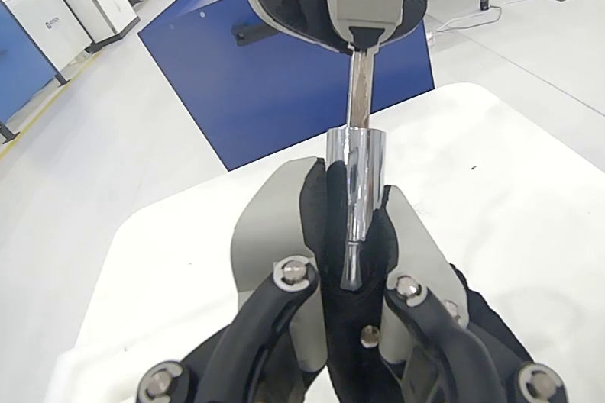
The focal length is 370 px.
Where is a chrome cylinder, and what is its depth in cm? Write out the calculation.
Position in the image: (354, 146)
Edge pixels: (348, 289), (356, 127)
Size in pixels = √((356 − 348)² + (289 − 127)²) = 162 px
Physical size ≈ 4.7 cm
Depth = focal length × physical size ÷ size in pixels = 370 × 4.7 ÷ 162 = 10.7 cm
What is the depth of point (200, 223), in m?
0.505
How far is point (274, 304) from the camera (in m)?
0.077
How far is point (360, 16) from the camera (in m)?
0.104
